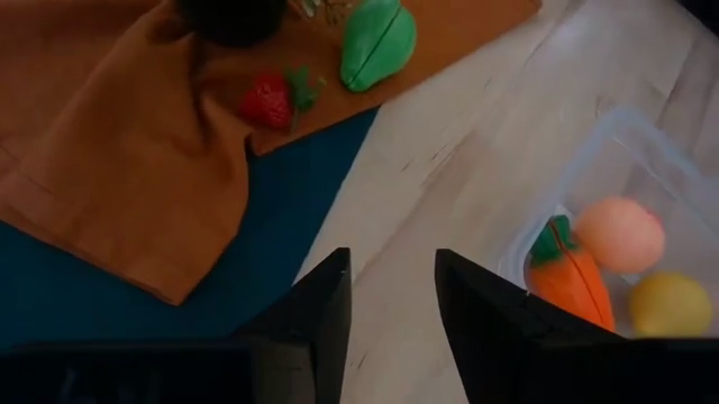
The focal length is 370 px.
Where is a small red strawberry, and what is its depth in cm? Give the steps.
Pixel: (281, 97)
Edge pixels: (263, 123), (297, 71)
Apparent size = √((297 − 263)² + (123 − 71)²) = 62 px
True size ≈ 3.7 cm
Depth = focal length × true size ÷ apparent size = 370 × 3.7 ÷ 62 = 22.1 cm
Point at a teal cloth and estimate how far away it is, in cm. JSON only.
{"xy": [65, 302], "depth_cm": 17.2}
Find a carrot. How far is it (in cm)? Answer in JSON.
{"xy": [565, 278], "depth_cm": 21.8}
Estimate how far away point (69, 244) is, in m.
0.17
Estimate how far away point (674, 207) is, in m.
0.32
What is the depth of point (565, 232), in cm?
22.7
